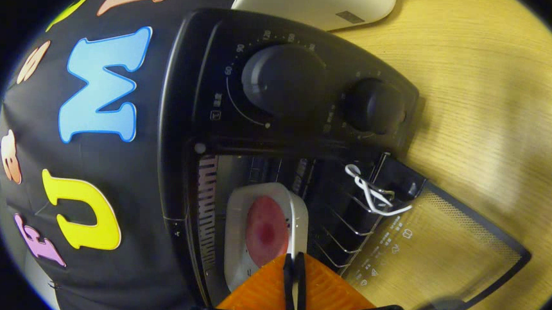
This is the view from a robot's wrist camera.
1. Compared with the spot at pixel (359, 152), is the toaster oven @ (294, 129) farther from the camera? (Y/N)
N
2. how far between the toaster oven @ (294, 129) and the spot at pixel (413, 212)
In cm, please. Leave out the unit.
15.0
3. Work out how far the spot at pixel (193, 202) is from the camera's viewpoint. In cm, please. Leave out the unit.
10.5
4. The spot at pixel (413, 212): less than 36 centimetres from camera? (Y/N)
Y
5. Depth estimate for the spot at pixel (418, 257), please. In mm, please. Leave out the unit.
140
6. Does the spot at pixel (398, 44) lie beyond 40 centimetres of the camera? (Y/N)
N
